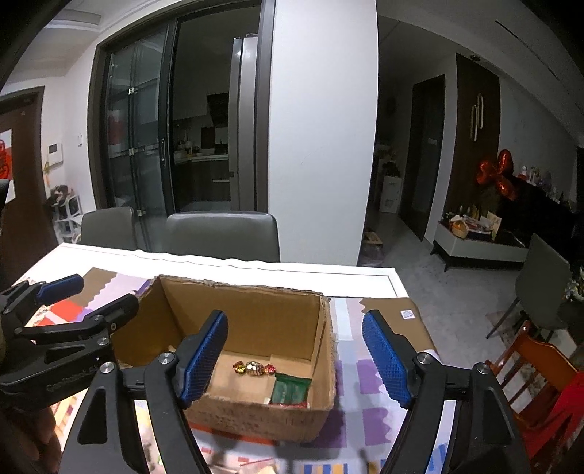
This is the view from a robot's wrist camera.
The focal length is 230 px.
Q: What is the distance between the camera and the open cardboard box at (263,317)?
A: 11 in.
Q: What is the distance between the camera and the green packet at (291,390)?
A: 11 in.
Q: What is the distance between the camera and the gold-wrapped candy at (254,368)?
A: 12 in.
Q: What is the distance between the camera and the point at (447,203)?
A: 76 in.
